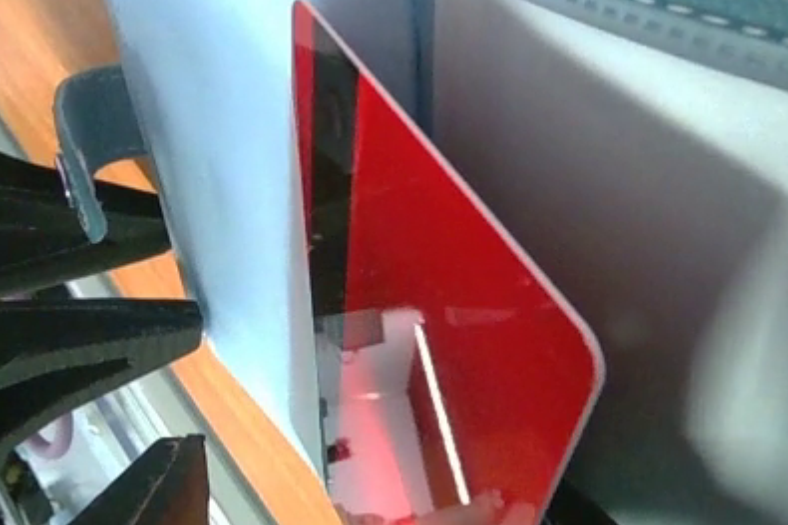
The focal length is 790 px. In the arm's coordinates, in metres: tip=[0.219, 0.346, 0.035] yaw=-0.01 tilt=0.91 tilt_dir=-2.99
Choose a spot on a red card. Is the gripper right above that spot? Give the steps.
Red card: pixel (459, 370)
Spot straight below the gripper: (383, 451)
Gap right in the image ≈ 0.011 m
Gap up in the image ≈ 0.023 m
Image right, in the arm's axes = (cos(yaw), sin(yaw)) = (cos(-0.01), sin(-0.01)) = (1.000, -0.010)
Image up, in the arm's axes = (-sin(yaw), cos(yaw)) = (0.010, 1.000)
Move = gap right · image right + gap up · image up = 0.011 · (1.000, -0.010) + 0.023 · (0.010, 1.000) = (0.011, 0.023) m
Target = tip + move = (0.219, 0.346) + (0.011, 0.023) = (0.230, 0.369) m
Length of the move = √(0.011² + 0.023²) = 0.025 m
Lined up (within 0.02 m)? 0.025 ≥ 0.02, so no
